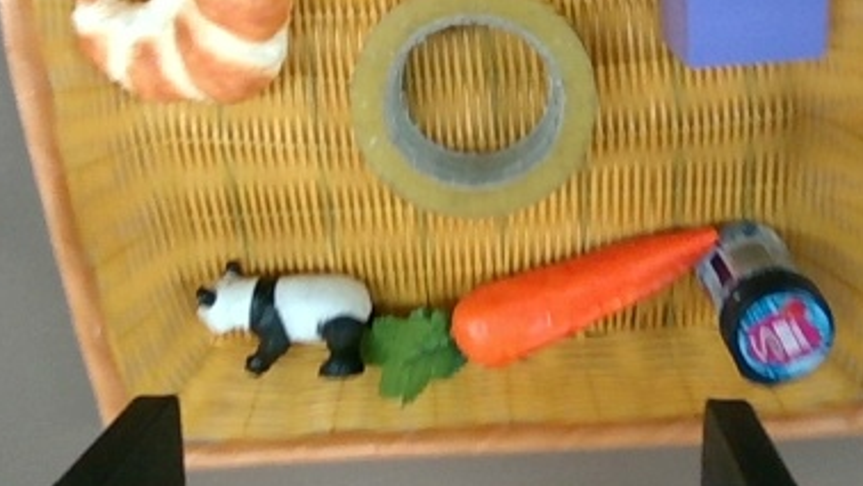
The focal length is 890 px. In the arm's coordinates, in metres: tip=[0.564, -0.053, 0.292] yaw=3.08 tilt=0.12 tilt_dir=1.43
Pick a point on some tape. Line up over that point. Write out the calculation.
Tape: pixel (448, 181)
Where the gripper would land: (483, 120)
Error right in the image: about -0.016 m
Error up in the image: about -0.020 m
Image right, in the arm's axes = (cos(yaw), sin(yaw)) = (cos(3.08), sin(3.08)) = (-0.998, 0.062)
Image up, in the arm's axes = (-sin(yaw), cos(yaw)) = (-0.062, -0.998)
Move = error right * image right + error up * image up = -0.016 * (-0.998, 0.062) + (-0.020) * (-0.062, -0.998) = (0.017, 0.019) m
New position = tip + move = (0.564, -0.053) + (0.017, 0.019) = (0.581, -0.034) m
Distance to move = sqrt(0.017^2 + 0.019^2) = 0.025 m
Lined up already (within 0.02 m)? 0.025 >= 0.02, so no
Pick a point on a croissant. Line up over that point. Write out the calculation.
Croissant: pixel (208, 39)
Where the gripper would land: (483, 120)
Error right in the image: about -0.120 m
Error up in the image: about 0.051 m
Image right, in the arm's axes = (cos(yaw), sin(yaw)) = (cos(3.08), sin(3.08)) = (-0.998, 0.062)
Image up, in the arm's axes = (-sin(yaw), cos(yaw)) = (-0.062, -0.998)
Move = error right * image right + error up * image up = -0.120 * (-0.998, 0.062) + 0.051 * (-0.062, -0.998) = (0.117, -0.058) m
New position = tip + move = (0.564, -0.053) + (0.117, -0.058) = (0.681, -0.111) m
Distance to move = sqrt(0.117^2 + (-0.058)^2) = 0.131 m
Lined up already (within 0.02 m)? 0.131 >= 0.02, so no
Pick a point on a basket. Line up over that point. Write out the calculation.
Basket: pixel (158, 192)
Where the gripper would land: (483, 120)
Error right in the image: about -0.169 m
Error up in the image: about -0.033 m
Image right, in the arm's axes = (cos(yaw), sin(yaw)) = (cos(3.08), sin(3.08)) = (-0.998, 0.062)
Image up, in the arm's axes = (-sin(yaw), cos(yaw)) = (-0.062, -0.998)
Move = error right * image right + error up * image up = -0.169 * (-0.998, 0.062) + (-0.033) * (-0.062, -0.998) = (0.171, 0.022) m
New position = tip + move = (0.564, -0.053) + (0.171, 0.022) = (0.735, -0.031) m
Distance to move = sqrt(0.171^2 + 0.022^2) = 0.172 m
Lined up already (within 0.02 m)? 0.172 >= 0.02, so no
